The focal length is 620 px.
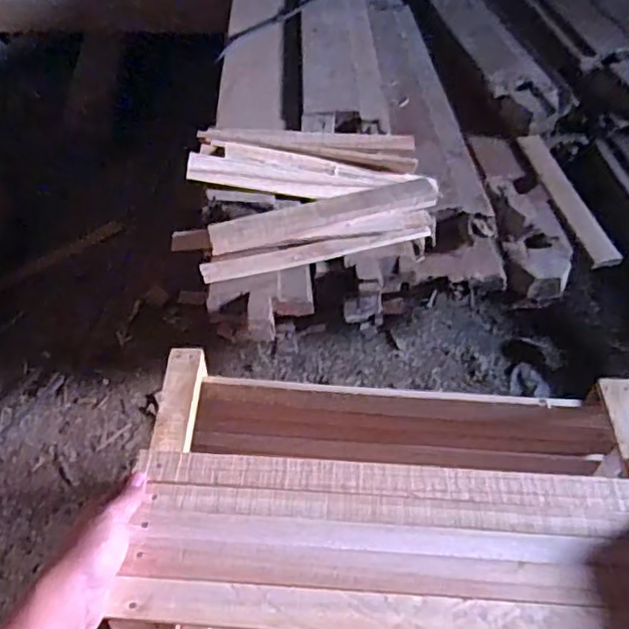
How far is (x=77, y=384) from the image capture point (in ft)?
3.56

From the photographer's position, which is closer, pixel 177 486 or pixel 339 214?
pixel 177 486

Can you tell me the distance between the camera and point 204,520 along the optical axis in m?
0.57

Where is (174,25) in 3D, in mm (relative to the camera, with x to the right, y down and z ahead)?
(-339, -699, 1506)

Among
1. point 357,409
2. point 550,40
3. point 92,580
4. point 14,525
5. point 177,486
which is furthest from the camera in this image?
point 550,40

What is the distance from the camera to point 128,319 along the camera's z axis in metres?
1.16

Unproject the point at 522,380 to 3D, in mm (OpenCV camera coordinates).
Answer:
(368, 116, 1098)

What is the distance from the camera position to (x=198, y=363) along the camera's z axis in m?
0.69

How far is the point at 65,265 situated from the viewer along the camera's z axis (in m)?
1.20

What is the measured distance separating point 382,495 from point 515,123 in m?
0.83

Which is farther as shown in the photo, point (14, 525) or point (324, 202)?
point (14, 525)

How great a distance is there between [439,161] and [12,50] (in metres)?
1.23

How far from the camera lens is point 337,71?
98.9 cm

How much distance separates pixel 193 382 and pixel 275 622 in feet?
0.87

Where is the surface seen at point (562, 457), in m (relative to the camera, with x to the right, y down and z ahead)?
(0.303, 0.175, 0.761)

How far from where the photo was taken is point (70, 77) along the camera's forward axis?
1524 millimetres

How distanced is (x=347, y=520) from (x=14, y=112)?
4.867 ft

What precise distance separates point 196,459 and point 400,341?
623mm

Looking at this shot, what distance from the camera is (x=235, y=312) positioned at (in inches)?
30.63

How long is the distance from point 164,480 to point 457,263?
50.7 centimetres

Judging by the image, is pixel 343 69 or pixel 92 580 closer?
pixel 92 580

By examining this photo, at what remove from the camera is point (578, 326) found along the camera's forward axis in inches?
48.36

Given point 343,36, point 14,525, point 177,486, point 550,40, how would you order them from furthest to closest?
point 550,40
point 343,36
point 14,525
point 177,486
